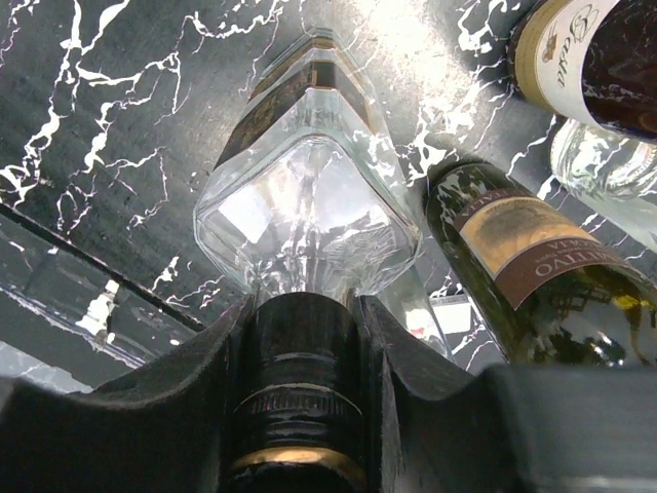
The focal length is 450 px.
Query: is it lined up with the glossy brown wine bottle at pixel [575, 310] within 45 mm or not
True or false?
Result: False.
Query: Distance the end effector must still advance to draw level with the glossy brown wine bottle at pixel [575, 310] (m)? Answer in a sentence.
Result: Depth-wise, along the approach, the glossy brown wine bottle at pixel [575, 310] lies in front of the fingers by 0.014 m.
